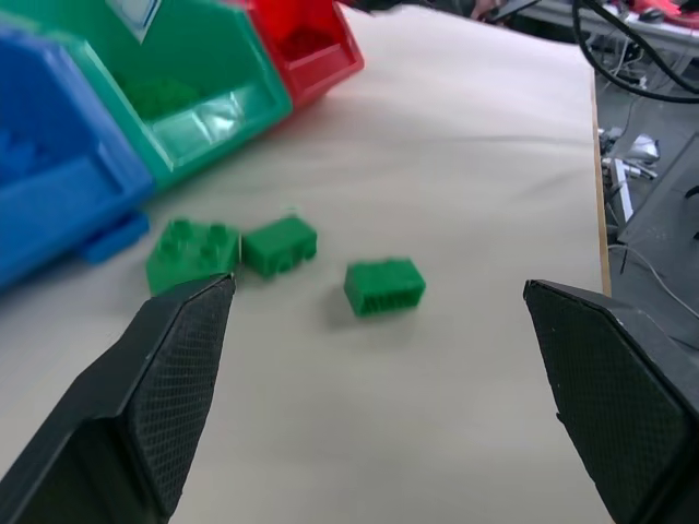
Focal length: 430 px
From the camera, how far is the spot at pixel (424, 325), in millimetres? 188 mm.
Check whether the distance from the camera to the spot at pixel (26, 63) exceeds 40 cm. No.
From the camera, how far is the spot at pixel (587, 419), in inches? 3.0 in.
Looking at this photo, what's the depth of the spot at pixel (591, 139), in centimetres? 36.3 cm.
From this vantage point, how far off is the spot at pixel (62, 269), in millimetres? 183 mm.
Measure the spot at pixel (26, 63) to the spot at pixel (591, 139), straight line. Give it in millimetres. 387 mm.
